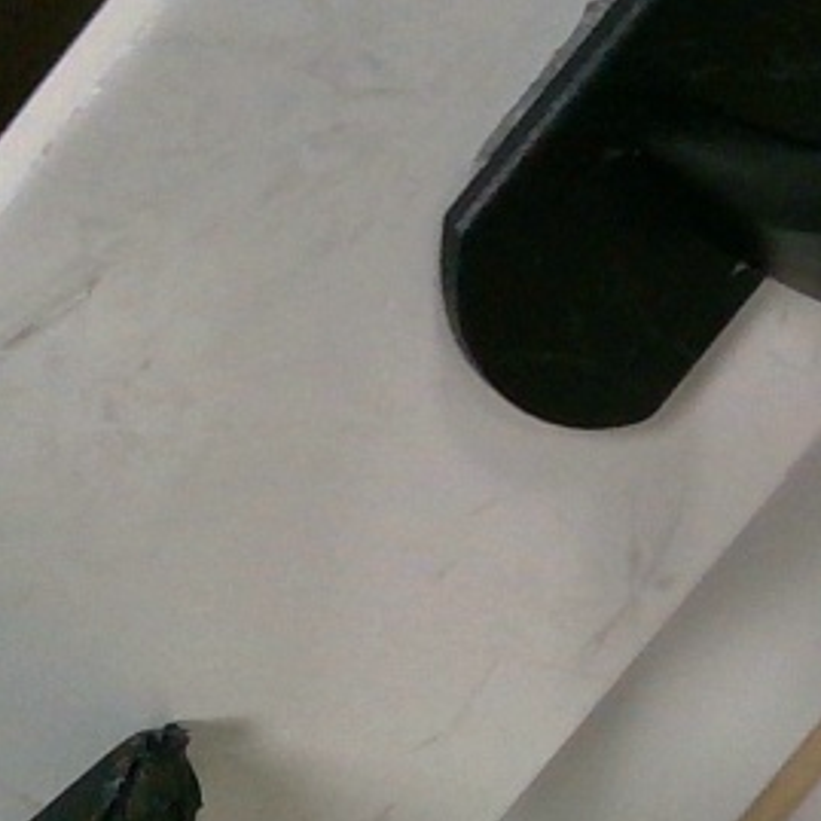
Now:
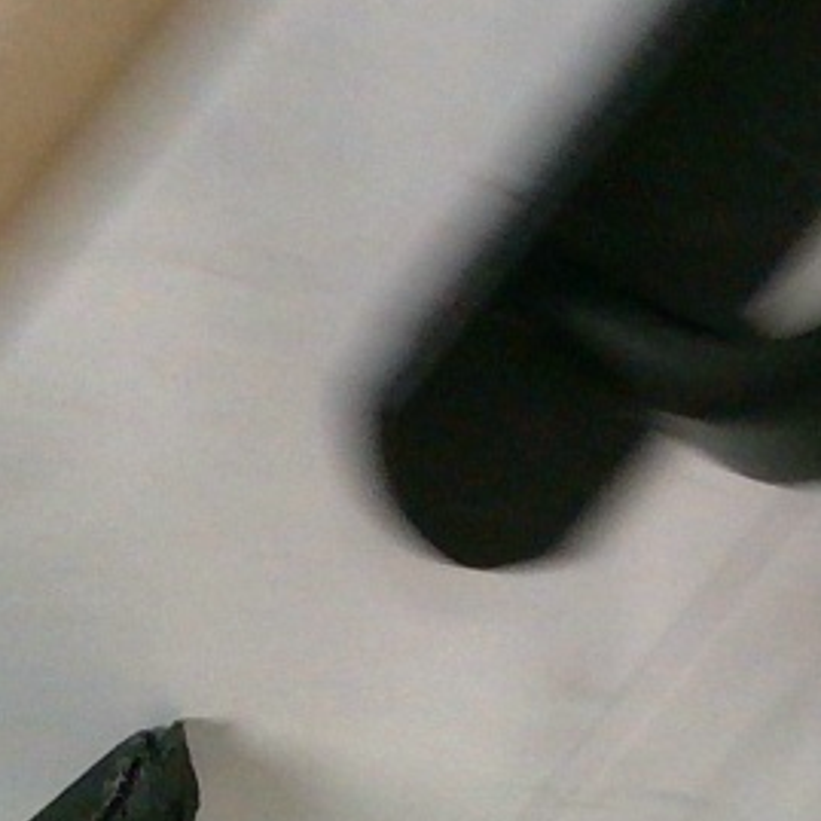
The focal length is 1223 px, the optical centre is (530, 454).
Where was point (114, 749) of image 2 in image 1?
on the gripper
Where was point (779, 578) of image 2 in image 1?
hidden
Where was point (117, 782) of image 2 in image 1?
on the gripper
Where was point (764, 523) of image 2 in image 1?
hidden
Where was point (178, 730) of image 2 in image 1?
on the gripper
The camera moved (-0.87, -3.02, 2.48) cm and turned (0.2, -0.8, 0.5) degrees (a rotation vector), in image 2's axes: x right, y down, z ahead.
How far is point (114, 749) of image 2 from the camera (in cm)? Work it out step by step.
In image 1: it moves with the camera, so can't triangulate
Depth ≈ 9.2 cm
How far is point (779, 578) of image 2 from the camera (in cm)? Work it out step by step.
In image 1: hidden, so can't triangulate
Depth ≈ 13.1 cm
